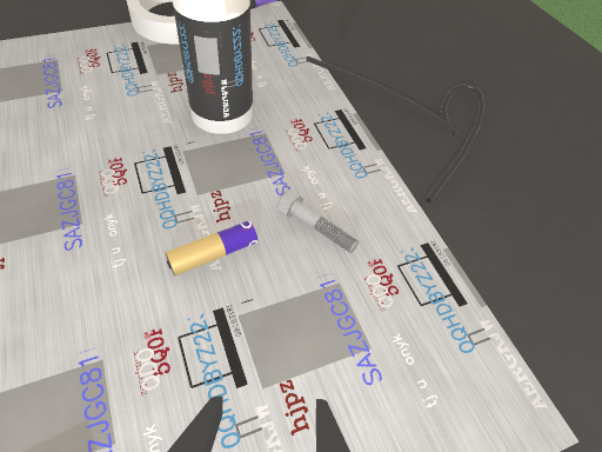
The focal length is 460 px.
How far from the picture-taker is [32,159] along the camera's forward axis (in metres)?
0.39

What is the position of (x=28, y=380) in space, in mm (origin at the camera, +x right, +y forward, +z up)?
(-167, 284, -95)

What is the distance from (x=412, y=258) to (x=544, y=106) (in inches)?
10.01

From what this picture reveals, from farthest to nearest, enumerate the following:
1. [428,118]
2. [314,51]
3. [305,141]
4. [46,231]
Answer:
[314,51] > [428,118] > [305,141] > [46,231]

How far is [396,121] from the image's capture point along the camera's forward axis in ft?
1.47

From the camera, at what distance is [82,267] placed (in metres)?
0.33

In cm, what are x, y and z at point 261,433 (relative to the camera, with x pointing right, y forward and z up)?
(-2.3, 27.5, -12.3)

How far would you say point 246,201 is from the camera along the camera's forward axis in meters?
0.38

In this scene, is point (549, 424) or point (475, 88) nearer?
point (549, 424)

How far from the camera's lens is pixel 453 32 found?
0.55 meters

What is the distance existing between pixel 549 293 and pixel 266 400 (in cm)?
22.3

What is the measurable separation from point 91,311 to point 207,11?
0.22 m

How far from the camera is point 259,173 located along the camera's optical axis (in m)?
0.40

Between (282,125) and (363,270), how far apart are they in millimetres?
168

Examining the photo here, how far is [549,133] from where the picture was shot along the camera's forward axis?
0.45 meters

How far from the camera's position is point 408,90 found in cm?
48.0

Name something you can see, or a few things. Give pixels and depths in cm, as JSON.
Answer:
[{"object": "battery", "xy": [211, 247], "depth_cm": 32.9}, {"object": "bolt", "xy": [314, 220], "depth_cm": 35.3}, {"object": "bottle", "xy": [216, 61], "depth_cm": 36.2}]

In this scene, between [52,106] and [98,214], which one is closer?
[98,214]
